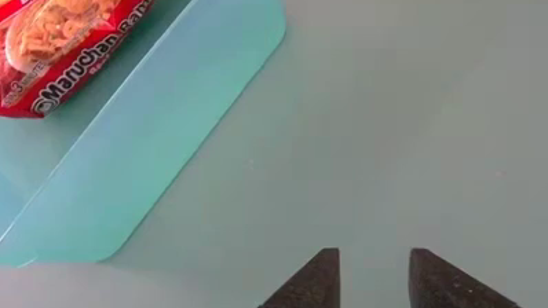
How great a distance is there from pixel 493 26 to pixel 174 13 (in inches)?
7.08

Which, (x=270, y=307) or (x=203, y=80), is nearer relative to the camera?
(x=270, y=307)

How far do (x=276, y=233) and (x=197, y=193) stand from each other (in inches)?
1.89

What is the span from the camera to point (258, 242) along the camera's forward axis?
206 millimetres

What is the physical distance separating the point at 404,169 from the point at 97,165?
0.418 feet

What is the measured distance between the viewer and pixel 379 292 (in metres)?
0.18

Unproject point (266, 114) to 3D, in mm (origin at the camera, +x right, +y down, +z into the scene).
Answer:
(-3, -19, 230)

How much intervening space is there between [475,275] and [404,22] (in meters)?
0.13

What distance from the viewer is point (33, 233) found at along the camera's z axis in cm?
18.3

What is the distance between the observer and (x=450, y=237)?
17.4 cm

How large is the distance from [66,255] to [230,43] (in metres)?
0.12

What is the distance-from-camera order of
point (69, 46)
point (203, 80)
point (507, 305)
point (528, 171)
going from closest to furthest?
point (507, 305), point (528, 171), point (203, 80), point (69, 46)

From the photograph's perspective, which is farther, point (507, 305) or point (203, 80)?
point (203, 80)

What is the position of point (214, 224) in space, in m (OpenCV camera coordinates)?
(-0.028, 0.034, 0.218)

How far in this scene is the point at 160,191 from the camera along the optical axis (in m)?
0.23

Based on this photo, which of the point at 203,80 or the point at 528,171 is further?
the point at 203,80

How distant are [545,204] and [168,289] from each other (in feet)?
0.56

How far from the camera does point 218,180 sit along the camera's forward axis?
22.6 cm

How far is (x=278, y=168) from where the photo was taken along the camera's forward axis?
21.6cm

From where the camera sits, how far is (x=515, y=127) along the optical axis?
181 mm

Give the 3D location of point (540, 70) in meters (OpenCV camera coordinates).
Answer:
(0.117, -0.037, 0.185)

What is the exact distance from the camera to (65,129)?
0.28 m

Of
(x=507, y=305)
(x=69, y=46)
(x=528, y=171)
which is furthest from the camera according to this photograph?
(x=69, y=46)
